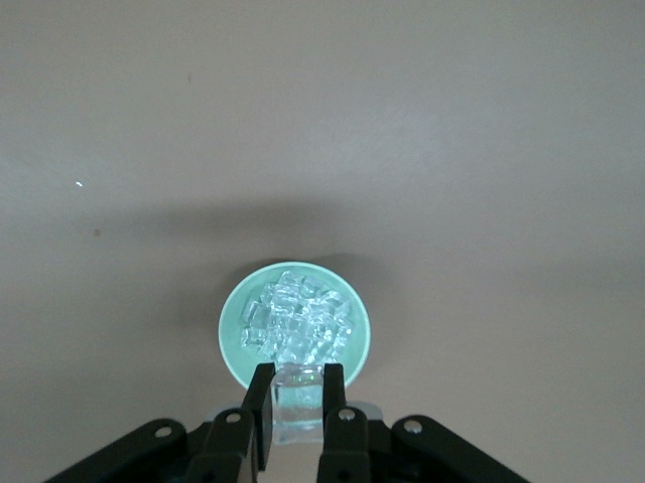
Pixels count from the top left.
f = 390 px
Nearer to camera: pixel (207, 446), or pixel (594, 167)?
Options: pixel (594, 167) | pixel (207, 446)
pixel (207, 446)
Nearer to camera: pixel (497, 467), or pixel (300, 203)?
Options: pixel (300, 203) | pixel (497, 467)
pixel (497, 467)
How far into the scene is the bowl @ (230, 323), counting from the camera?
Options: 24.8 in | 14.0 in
14.0 in
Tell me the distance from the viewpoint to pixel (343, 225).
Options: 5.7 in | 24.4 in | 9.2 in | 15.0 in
15.0 in
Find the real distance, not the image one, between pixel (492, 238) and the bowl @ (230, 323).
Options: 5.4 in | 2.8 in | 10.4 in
10.4 in
